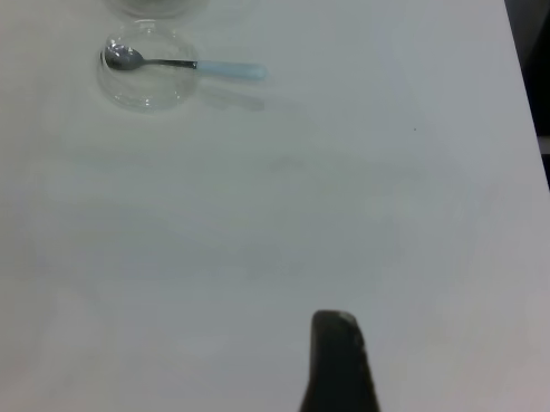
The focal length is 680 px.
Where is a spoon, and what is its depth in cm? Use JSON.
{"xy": [121, 57], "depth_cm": 57.7}
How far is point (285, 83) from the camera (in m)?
0.582
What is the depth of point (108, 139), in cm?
54.5
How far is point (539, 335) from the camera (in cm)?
47.6
